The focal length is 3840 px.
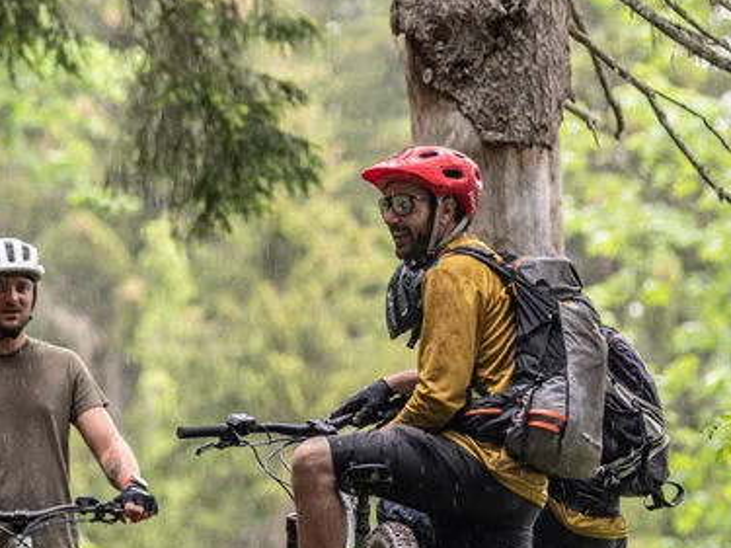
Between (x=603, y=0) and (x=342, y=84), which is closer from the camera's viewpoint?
(x=603, y=0)

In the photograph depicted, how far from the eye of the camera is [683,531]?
1797 inches

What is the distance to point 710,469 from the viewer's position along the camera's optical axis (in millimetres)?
47006

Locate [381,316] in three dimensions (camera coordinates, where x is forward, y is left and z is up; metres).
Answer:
(65.24, -0.26, -0.73)

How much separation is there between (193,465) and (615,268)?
8.53 meters

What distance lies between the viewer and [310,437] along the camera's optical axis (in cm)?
1401

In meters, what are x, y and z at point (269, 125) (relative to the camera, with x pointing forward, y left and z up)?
(23.25, 0.58, 0.90)

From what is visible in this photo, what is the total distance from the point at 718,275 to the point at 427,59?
106ft

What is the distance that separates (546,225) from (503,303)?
365 cm

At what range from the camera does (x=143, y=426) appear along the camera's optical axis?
6586cm

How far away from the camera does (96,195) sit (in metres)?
59.6

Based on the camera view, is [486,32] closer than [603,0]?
Yes

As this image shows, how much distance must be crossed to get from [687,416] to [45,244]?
577 inches

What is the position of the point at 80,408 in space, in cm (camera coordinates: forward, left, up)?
(1469, 109, -52)

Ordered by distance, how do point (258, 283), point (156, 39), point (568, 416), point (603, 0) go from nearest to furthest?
point (568, 416) < point (156, 39) < point (603, 0) < point (258, 283)

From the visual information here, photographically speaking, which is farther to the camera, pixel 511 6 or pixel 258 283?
pixel 258 283

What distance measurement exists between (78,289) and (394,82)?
10309mm

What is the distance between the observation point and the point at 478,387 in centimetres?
1301

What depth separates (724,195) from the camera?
17.9 metres

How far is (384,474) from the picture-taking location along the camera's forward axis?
12705 millimetres

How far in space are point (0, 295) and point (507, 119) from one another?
2.74 m

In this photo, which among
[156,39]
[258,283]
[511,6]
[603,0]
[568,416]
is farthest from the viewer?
[258,283]

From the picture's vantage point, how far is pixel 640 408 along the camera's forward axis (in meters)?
13.8
